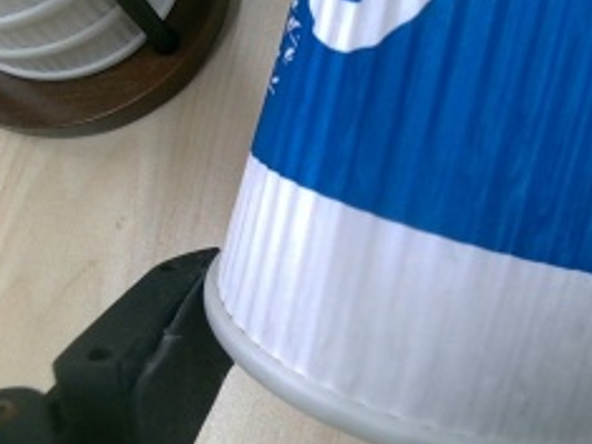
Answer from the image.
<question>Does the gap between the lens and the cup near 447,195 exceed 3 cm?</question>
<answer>yes</answer>
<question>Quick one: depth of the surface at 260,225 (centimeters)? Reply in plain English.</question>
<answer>Close to 6.6 cm.</answer>
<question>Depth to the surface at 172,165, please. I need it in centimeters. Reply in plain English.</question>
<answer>About 18.2 cm from the camera.</answer>
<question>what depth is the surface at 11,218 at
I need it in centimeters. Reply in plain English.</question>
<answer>It's roughly 18.7 cm from the lens.</answer>
